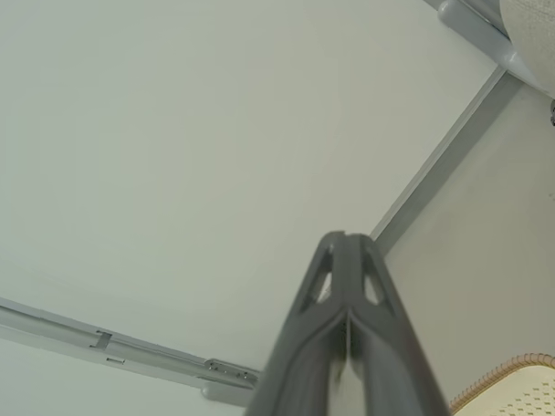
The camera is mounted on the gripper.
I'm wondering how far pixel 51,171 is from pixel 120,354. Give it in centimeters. ~42 centimeters
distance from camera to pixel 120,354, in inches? It's about 40 inches away.
